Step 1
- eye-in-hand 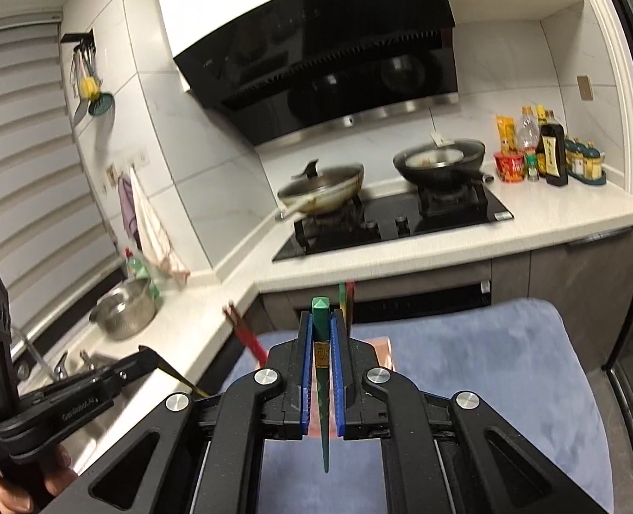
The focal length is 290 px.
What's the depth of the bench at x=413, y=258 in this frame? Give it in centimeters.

Around 67.8 centimetres.

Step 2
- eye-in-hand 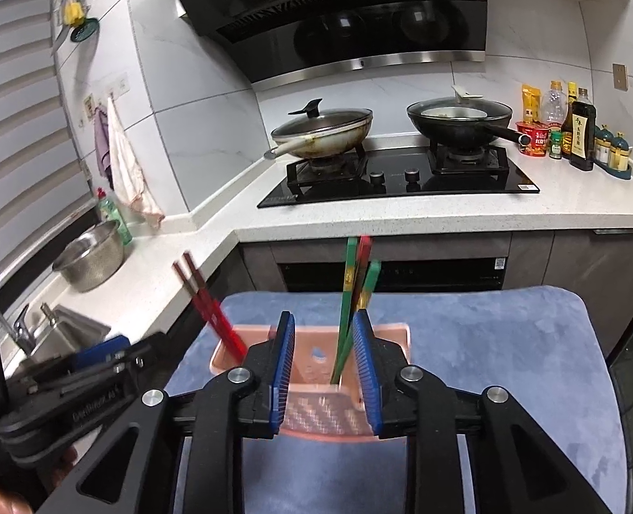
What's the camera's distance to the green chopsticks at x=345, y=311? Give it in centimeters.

Around 22.5 centimetres.

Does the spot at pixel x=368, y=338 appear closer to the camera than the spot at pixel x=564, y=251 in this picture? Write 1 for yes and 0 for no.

1

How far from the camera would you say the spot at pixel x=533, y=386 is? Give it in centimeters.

Around 26.2 centimetres.

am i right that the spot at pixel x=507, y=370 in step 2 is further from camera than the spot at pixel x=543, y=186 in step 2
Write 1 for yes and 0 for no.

0

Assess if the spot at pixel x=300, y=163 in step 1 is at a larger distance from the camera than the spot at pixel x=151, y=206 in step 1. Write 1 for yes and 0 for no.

1

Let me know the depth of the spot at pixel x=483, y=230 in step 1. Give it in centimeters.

Around 66.4 centimetres.

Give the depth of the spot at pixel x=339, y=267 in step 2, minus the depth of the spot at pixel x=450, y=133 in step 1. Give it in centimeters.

-29.2 centimetres.

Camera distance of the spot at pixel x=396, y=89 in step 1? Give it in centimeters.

Around 88.9 centimetres.

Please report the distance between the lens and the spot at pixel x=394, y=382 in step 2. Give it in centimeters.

Around 8.0 centimetres.

